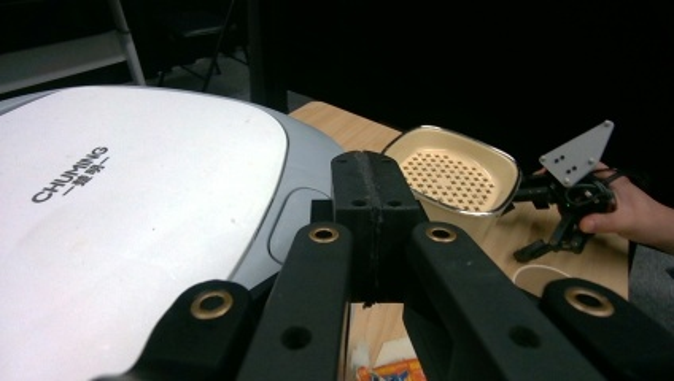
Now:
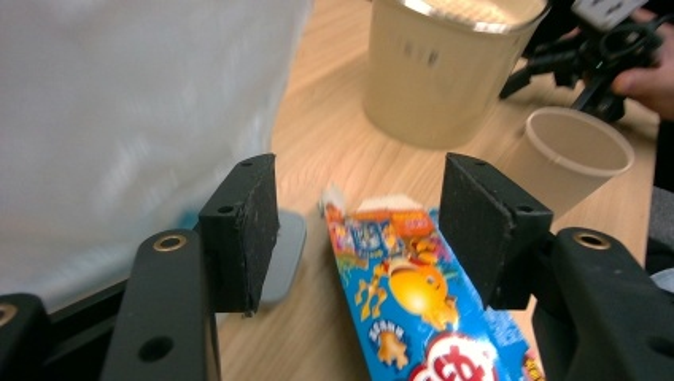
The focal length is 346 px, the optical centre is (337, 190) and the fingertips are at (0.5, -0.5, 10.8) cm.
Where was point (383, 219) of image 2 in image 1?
[402, 371]
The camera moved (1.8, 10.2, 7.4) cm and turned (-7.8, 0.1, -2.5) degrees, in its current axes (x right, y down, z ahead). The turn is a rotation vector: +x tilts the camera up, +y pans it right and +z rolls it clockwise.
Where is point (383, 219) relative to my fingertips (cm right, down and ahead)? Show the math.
Match in image 1: (402, 371)
Lens distortion: small
Without the rotation = (402, 371) rotated by (7.8, -0.1, 2.5) degrees = (391, 317)
Shift in y = 317 − 219 = 98 px
Pixels from centre = 317 − 190 = 127 px
Depth = (focal length × move down − pixels from centre × move ahead) / shift = (346 × 10.2 − 127 × 7.4) / 98 = (3529.2 − 939.8) / 98 = 2589.4 / 98 = 26.4 cm
Right of the camera = (x − centre x) × depth / focal length = (383 − 337) × 26.4 / 346 = 3.5 cm
Down from the camera = (y − centre y) × depth / focal length = (219 − 190) × 26.4 / 346 = 2.2 cm
From the fingertips = (right, down, depth) − fingertips = (3.5, 2.2, 26.4) − (0.5, -0.5, 10.8) = (3.0, 2.7, 15.6) cm
Would the fingertips close on that exact spot? no
